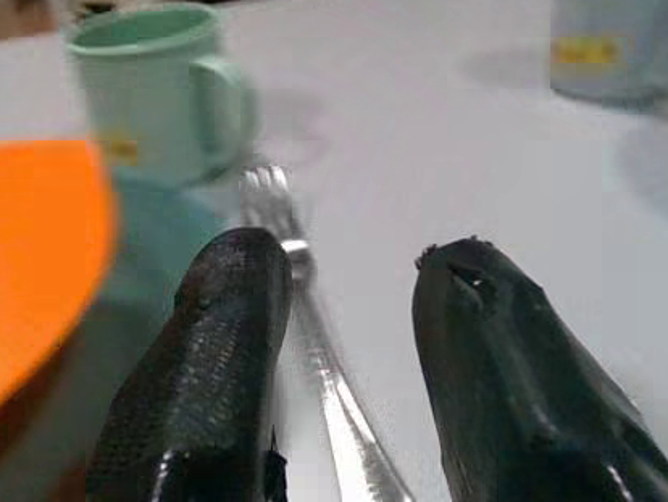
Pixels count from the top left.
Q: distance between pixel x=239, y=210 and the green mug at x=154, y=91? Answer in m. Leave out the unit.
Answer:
0.072
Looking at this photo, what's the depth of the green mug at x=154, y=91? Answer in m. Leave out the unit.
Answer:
0.309
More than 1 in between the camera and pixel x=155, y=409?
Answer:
yes
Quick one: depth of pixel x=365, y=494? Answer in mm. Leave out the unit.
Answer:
180
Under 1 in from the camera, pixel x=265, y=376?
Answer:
no
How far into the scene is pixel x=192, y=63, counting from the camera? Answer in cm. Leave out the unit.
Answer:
31.0
